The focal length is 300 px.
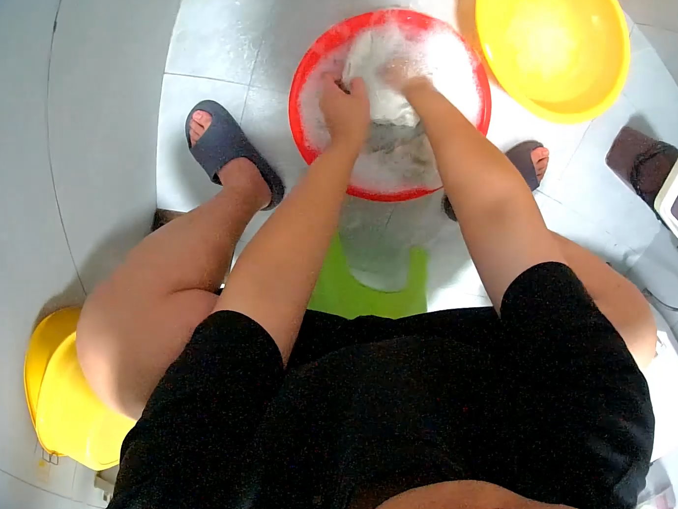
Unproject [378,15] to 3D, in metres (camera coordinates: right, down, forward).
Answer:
(0.049, -0.378, 0.369)

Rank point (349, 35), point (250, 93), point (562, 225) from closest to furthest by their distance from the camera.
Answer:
point (349, 35) → point (250, 93) → point (562, 225)

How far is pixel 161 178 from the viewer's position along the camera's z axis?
650 millimetres

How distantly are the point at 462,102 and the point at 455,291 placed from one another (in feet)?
1.487

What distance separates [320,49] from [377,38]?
0.092 meters

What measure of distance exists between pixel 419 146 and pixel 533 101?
0.259 meters

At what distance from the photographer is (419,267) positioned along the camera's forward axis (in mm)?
766

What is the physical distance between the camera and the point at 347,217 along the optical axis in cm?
77.9

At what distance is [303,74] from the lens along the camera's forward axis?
44.1 centimetres

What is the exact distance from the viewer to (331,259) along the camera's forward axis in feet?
2.270

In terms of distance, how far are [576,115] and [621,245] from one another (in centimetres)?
69.0

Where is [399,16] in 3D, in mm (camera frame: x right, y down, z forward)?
(83, -380, 368)

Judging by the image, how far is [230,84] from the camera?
0.526 meters

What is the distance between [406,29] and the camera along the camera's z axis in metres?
0.382

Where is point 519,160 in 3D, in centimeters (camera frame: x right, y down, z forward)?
(43.2, -23.1, 61.5)

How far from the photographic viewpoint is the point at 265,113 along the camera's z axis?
569 millimetres

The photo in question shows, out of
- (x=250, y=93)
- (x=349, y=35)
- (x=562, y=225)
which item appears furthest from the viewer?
(x=562, y=225)

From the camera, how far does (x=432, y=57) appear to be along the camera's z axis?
412 millimetres

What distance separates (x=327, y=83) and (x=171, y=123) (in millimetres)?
385

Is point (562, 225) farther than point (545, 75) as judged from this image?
Yes

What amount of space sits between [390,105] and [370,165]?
0.122 meters

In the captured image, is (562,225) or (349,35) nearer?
(349,35)
